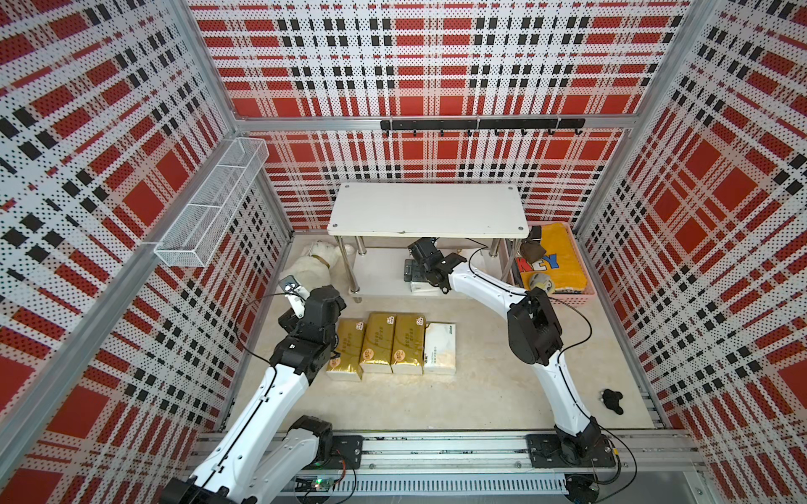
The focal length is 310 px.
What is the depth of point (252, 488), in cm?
47.3
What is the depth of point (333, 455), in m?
0.743
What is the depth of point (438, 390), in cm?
85.2
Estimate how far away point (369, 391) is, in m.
0.858
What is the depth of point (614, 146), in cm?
99.8
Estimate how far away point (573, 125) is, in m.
0.907
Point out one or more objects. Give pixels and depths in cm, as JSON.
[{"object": "white plush toy", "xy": [312, 271], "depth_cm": 99.4}, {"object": "pink plastic basket", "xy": [552, 258], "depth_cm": 105.0}, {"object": "white wire mesh basket", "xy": [193, 239], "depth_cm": 69.8}, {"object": "green circuit board", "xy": [308, 484], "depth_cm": 71.0}, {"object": "white two-tier shelf", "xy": [479, 232], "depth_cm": 75.1}, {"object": "aluminium base rail", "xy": [488, 468], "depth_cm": 73.8}]
